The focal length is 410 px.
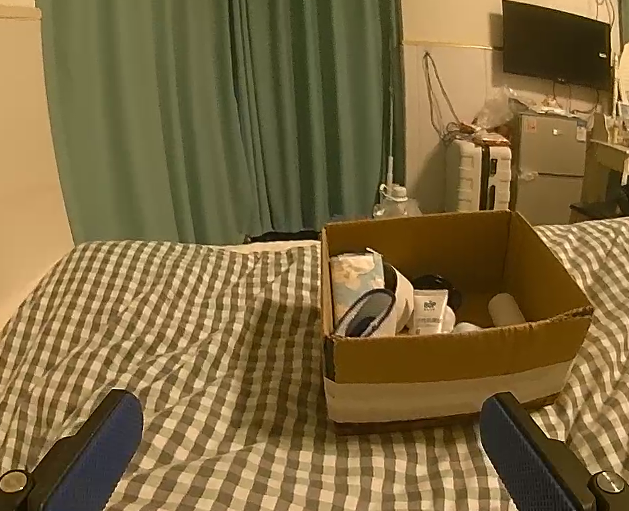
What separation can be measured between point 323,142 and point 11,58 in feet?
6.25

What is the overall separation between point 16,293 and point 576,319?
32.92 inches

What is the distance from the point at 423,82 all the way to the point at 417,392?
2.18 meters

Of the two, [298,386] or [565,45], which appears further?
[565,45]

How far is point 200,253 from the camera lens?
595 mm

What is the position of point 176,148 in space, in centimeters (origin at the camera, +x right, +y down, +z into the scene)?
(-51.9, -40.9, 146.6)

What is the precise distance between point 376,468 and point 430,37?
230.3 centimetres

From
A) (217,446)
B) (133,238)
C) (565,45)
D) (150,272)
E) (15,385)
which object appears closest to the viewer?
(217,446)

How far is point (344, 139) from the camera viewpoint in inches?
90.19

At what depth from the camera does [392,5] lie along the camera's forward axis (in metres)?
1.98

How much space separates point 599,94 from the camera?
192.2 cm

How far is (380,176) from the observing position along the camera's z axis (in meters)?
2.40

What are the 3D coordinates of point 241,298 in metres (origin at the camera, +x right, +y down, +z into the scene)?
(-0.091, 0.053, 0.508)

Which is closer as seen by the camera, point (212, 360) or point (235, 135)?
point (212, 360)

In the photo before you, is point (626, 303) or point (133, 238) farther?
point (133, 238)

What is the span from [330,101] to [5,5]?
1.90 metres

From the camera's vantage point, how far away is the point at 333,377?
0.29 metres

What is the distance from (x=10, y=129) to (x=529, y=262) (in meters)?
0.86

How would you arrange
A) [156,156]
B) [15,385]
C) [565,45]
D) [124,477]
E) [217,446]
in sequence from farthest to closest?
[565,45]
[156,156]
[15,385]
[217,446]
[124,477]

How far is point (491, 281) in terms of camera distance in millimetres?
461

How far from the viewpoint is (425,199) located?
236.1 cm

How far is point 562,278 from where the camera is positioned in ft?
1.05

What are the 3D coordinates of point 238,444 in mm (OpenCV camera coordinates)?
(-59, 146, 292)
